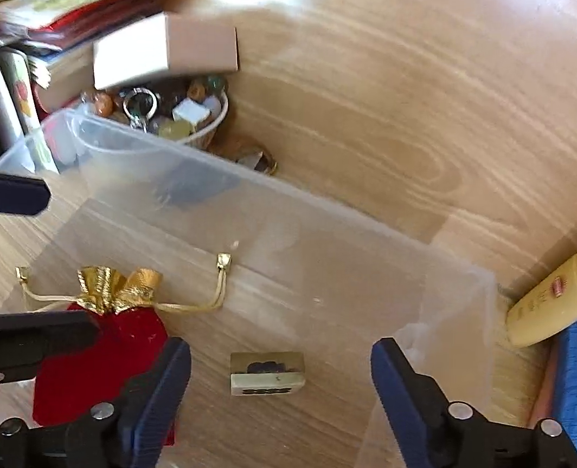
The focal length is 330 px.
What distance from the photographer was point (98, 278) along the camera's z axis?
14.4 centimetres

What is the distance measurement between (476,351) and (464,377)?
0.47 inches

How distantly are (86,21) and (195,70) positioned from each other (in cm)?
8.3

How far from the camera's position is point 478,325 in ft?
0.409

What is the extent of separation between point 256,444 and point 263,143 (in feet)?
0.690

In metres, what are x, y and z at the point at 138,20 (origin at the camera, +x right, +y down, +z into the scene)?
(-0.109, -0.162, 0.194)

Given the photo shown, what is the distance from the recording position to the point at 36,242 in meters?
0.185

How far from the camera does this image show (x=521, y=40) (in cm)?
12.8

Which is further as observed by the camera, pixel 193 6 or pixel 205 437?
pixel 193 6

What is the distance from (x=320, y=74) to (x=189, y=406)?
0.700ft

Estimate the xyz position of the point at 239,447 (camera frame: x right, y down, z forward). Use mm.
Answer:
(-24, 106, 141)

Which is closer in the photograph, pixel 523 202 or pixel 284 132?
pixel 523 202

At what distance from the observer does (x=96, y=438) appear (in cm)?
5.7

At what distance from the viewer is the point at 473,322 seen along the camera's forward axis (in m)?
0.129

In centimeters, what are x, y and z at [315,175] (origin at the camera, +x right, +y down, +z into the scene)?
(2.1, -4.6, 25.6)

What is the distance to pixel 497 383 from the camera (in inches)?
7.34

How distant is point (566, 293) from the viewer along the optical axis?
0.529 ft

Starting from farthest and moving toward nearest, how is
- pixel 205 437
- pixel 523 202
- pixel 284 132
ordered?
pixel 284 132 > pixel 523 202 > pixel 205 437

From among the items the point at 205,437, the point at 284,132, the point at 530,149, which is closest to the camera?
the point at 205,437

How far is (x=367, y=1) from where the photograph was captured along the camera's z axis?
15.7 cm

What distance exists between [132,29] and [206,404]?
0.704ft

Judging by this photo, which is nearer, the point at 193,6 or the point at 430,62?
the point at 430,62

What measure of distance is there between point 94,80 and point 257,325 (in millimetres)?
206
